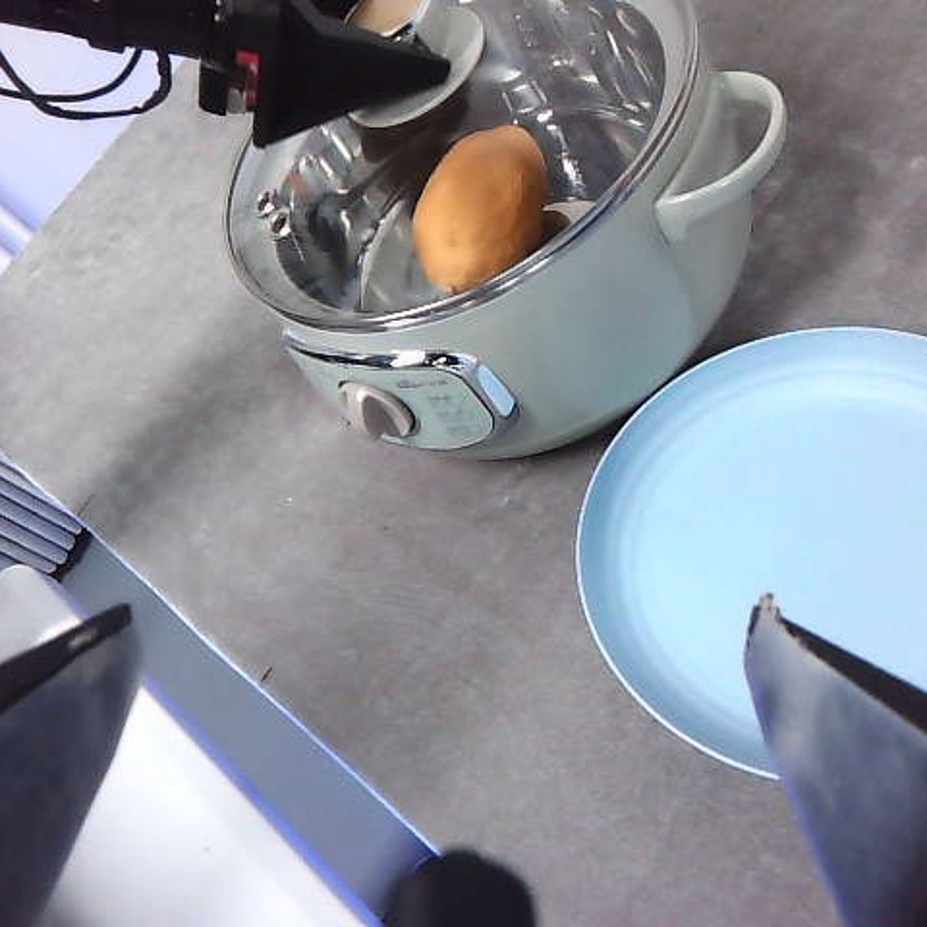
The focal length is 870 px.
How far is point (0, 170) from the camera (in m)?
1.36
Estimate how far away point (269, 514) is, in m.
0.53
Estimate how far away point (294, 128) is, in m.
0.41
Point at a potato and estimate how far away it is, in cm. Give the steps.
Position in the image: (481, 207)
Endpoints: (416, 238), (545, 174)
Apparent size = √((545 − 416)² + (238 − 174)²) = 144 px
Physical size ≈ 7.4 cm
Depth = focal length × physical size ÷ apparent size = 870 × 7.4 ÷ 144 = 44.7 cm
